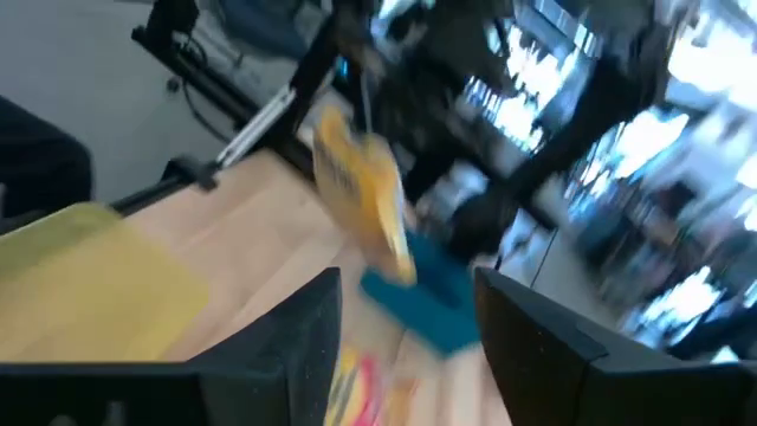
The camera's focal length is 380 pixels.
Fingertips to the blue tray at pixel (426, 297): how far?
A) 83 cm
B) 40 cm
B
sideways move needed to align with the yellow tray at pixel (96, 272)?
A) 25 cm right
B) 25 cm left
B
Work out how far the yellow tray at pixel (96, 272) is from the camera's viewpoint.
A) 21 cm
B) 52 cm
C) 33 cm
C
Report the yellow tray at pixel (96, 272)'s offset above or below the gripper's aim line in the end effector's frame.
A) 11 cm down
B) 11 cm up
A
